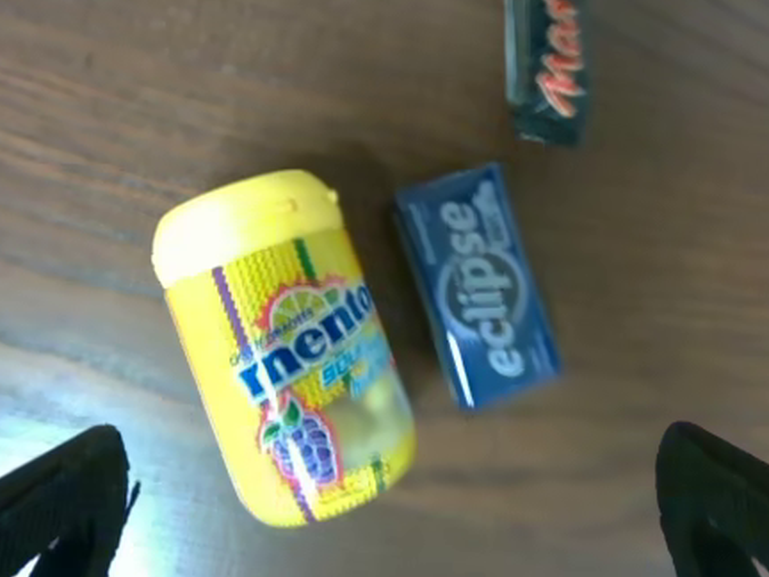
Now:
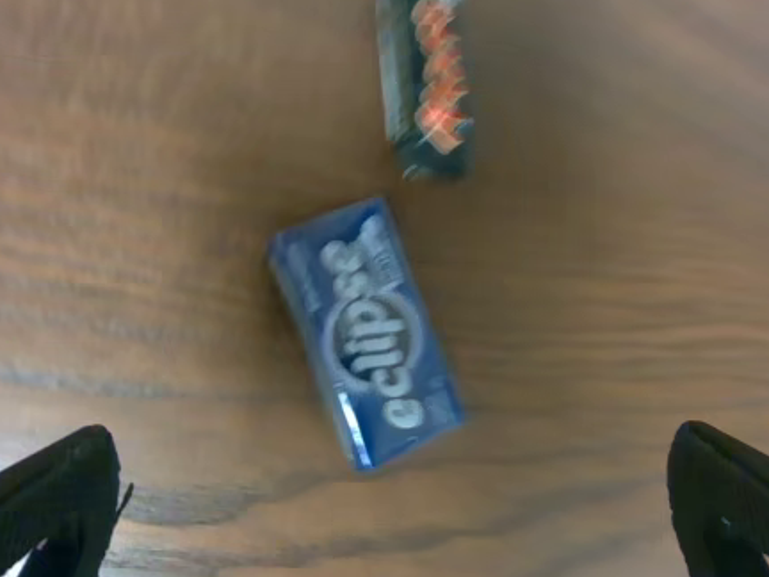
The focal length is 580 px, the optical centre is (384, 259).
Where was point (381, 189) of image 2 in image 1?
[497, 154]
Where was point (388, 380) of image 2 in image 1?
[494, 331]
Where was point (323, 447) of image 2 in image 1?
[433, 384]
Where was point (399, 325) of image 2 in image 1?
[507, 281]
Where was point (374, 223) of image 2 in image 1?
[488, 188]
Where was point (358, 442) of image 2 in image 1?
[463, 384]
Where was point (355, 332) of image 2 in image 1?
[466, 285]
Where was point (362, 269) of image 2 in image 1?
[476, 229]
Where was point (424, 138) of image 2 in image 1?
[540, 107]
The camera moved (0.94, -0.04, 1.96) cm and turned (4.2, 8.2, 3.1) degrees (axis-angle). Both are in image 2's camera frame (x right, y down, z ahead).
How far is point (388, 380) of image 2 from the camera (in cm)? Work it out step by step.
Same point in image 1: (494, 331)
Lens distortion: small
Without the rotation = (494, 331) rotated by (-4.2, -8.2, -3.1) degrees = (415, 369)
Parallax in x = 415 - 388 = 27 px
Pixels from centre = 415 - 384 = 31 px
Depth = (focal length × move right - pixels from centre × move ahead) / parallax = (580 × 0.94 - 31 × 1.96) / 27 = (545.2 - 60.76) / 27 = 484.44 / 27 = 17.9 cm
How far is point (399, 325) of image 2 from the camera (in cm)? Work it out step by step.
Same point in image 1: (507, 281)
Lens distortion: small
Without the rotation = (507, 281) rotated by (-4.2, -8.2, -3.1) degrees = (425, 319)
Parallax in x = 425 - 399 = 26 px
Pixels from centre = 425 - 384 = 41 px
Depth = (focal length × move right - pixels from centre × move ahead) / parallax = (580 × 0.94 - 41 × 1.96) / 26 = (545.2 - 80.36) / 26 = 464.84 / 26 = 17.9 cm
